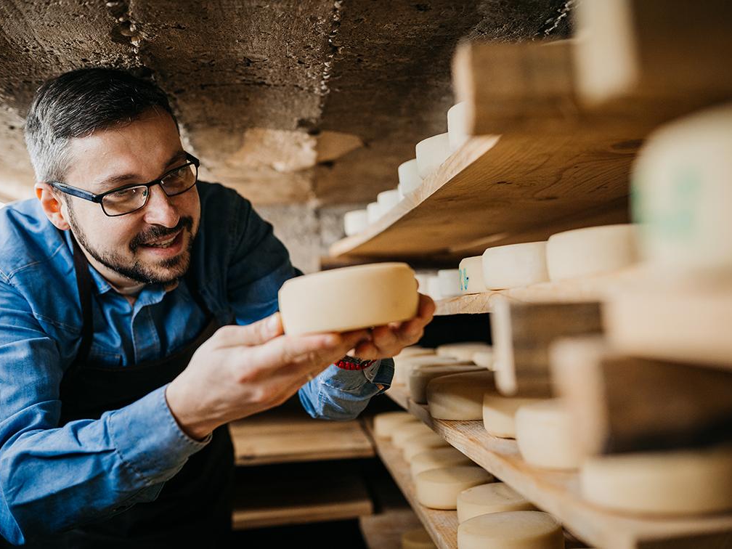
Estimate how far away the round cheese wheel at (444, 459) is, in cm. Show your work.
Opposite edges: (409, 471), (470, 459)
Real span ≈ 14.7 cm
Span in the image = √((470 − 409)² + (471 − 459)²) = 62 px
Focal length ≈ 680 px
Depth = focal length × real span ÷ span in the image = 680 × 14.7 ÷ 62 = 161.2 cm
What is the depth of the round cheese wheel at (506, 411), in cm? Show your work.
Opposite edges: (483, 399), (545, 399)
Real span ≈ 9.3 cm
Span in the image = 545 − 483 = 62 px
Depth = focal length × real span ÷ span in the image = 680 × 9.3 ÷ 62 = 102.0 cm
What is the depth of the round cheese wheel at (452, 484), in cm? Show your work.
Opposite edges: (414, 489), (494, 479)
Real span ≈ 16.9 cm
Span in the image = √((494 − 414)² + (489 − 479)²) = 81 px
Depth = focal length × real span ÷ span in the image = 680 × 16.9 ÷ 81 = 141.9 cm
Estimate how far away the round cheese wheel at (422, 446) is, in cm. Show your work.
Opposite edges: (400, 452), (443, 439)
Real span ≈ 11.8 cm
Span in the image = √((443 − 400)² + (452 − 439)²) = 45 px
Depth = focal length × real span ÷ span in the image = 680 × 11.8 ÷ 45 = 178.3 cm
